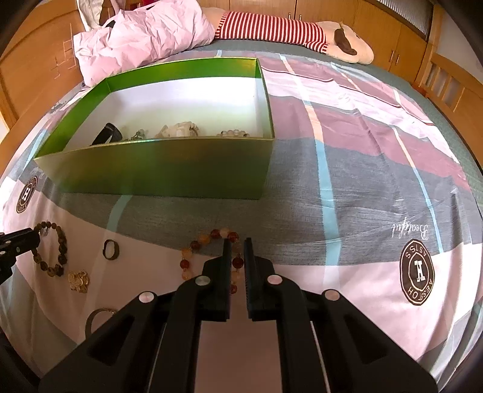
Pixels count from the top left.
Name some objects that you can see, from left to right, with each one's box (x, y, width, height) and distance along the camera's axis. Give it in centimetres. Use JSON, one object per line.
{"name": "green box", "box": [34, 58, 240, 141], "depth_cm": 27.0}
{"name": "dark ring", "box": [91, 123, 31, 23], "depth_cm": 19.8}
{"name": "orange beaded bracelet", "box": [180, 228, 64, 66], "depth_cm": 13.6}
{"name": "clear beaded bracelet", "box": [216, 129, 34, 8], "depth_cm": 22.4}

